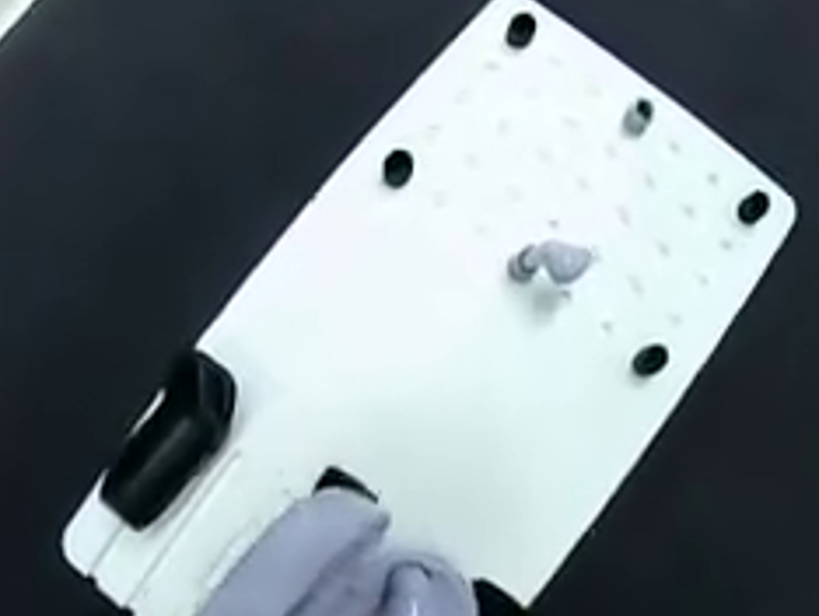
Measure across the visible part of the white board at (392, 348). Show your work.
Physical span ≈ 15.8 cm
Edges: (270, 249), (596, 514)
Apparent span = √((596 - 270)² + (514 - 249)²) = 420 px
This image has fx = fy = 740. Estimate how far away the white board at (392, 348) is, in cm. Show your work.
Distance = focal length · physical span / apparent span = 740 · 15.8 / 420 = 27.8 cm
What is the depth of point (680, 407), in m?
0.285
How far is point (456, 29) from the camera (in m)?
0.286
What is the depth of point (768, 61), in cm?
30.3
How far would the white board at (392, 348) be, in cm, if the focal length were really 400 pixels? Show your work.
Distance = focal length · physical span / apparent span = 400 · 15.8 / 420 = 15.0 cm
